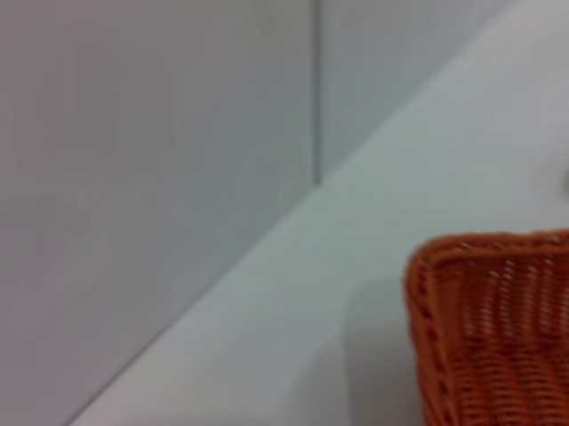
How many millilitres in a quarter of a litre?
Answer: A quarter of a litre is 250 millilitres.
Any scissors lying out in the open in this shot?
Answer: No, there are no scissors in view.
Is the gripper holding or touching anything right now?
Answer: Nothing that I can see.
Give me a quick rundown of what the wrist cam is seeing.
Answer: A reddish-orange woven basket sits at the lower right, partly cut off by the frame, on a plain white surface. Pale grey panels with a seam between them run along the upper left. The image is a bit blurry.
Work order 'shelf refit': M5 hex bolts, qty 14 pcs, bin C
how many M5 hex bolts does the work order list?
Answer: 14 pcs
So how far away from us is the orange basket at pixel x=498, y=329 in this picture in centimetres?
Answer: I'd say 35.3 centimeters.
